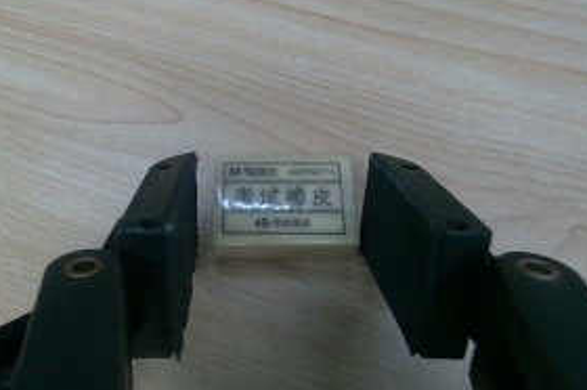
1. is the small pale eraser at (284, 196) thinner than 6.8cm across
yes
